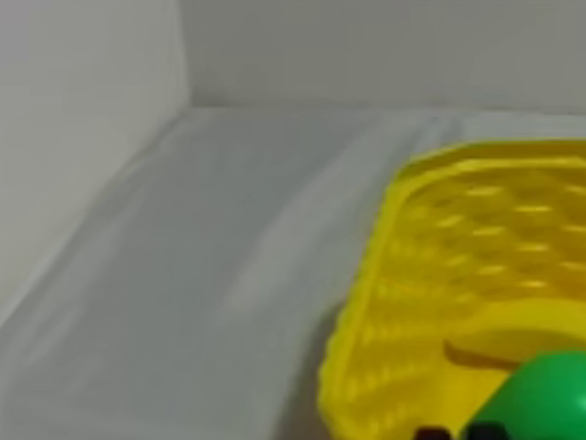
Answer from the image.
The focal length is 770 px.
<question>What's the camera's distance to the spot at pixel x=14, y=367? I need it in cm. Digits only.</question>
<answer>46.9</answer>
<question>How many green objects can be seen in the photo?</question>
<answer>There is one green object.</answer>
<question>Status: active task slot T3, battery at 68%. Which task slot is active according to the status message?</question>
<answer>Task slot T3</answer>
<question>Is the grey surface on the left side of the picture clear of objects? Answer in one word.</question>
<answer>Yes</answer>
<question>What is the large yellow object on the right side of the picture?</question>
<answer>It is a plastic basket.</answer>
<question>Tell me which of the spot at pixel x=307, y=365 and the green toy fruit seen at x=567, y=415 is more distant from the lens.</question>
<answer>spot at pixel x=307, y=365</answer>
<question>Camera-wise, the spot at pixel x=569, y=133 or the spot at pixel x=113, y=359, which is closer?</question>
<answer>spot at pixel x=113, y=359</answer>
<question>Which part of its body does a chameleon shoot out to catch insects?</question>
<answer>A chameleon shoots out its long, sticky tongue to catch insects.</answer>
